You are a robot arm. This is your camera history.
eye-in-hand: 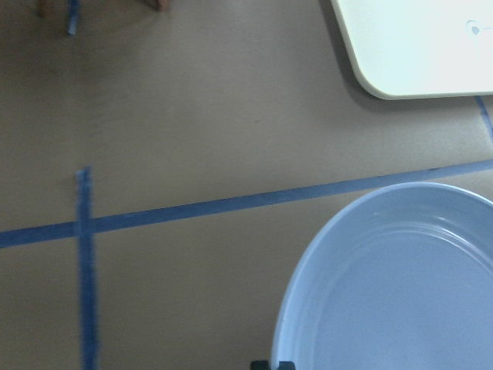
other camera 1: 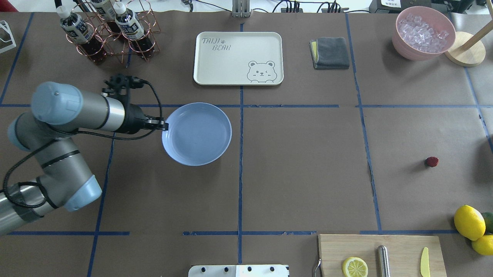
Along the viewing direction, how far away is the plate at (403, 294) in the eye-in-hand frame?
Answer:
approximately 22 cm
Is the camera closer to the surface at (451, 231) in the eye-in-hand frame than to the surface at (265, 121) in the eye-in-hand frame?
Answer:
yes
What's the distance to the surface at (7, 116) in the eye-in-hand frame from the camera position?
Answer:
approximately 24 cm
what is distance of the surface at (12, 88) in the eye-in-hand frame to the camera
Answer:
approximately 25 cm
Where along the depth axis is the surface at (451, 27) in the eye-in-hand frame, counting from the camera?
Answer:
approximately 41 cm
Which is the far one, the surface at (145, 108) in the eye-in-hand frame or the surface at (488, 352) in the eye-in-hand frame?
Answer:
the surface at (145, 108) in the eye-in-hand frame
